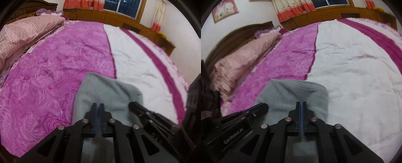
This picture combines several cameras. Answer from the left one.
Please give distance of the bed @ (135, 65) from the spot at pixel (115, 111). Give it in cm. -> 25.2 centimetres
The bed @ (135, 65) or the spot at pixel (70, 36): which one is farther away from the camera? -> the spot at pixel (70, 36)
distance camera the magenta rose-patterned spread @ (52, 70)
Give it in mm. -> 192 millimetres
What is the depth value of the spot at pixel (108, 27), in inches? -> 29.3 inches
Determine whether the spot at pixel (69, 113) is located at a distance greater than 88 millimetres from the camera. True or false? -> true
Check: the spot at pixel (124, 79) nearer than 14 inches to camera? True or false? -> true
